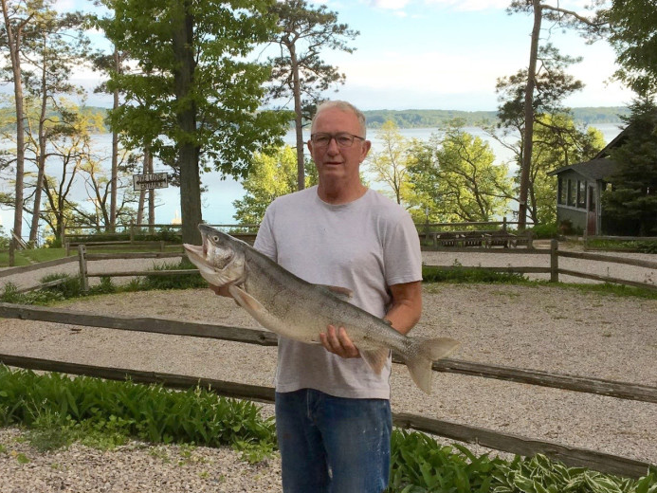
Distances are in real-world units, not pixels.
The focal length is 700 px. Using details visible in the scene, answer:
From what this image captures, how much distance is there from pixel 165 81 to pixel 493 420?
14.0 metres

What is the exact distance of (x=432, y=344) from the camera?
8.01 feet

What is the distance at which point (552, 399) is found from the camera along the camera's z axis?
26.4ft

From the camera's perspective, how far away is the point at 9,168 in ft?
130

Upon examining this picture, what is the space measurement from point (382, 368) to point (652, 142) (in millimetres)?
28927

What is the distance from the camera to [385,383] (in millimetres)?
2544

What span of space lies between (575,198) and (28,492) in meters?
33.7

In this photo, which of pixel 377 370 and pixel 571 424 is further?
pixel 571 424

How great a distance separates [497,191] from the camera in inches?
2352

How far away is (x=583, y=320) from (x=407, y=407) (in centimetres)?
602

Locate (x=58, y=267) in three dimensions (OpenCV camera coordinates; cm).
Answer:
(-872, 69, 2239)

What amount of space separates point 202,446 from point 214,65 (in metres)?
14.2

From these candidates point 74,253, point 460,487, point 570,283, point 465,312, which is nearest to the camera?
point 460,487

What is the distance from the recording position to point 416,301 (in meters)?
2.57

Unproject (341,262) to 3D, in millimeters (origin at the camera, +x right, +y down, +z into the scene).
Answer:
(47, 56, 2506)

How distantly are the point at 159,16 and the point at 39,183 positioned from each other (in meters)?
21.2

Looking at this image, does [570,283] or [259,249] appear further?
[570,283]

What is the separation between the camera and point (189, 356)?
33.1ft

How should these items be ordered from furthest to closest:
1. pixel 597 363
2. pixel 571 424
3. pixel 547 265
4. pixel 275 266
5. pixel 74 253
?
1. pixel 74 253
2. pixel 547 265
3. pixel 597 363
4. pixel 571 424
5. pixel 275 266

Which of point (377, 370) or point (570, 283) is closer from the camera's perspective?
point (377, 370)

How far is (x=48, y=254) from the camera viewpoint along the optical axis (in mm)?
26641

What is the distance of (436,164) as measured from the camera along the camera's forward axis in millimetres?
55236

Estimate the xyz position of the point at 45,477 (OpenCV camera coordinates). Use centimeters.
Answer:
(-192, 157, 470)
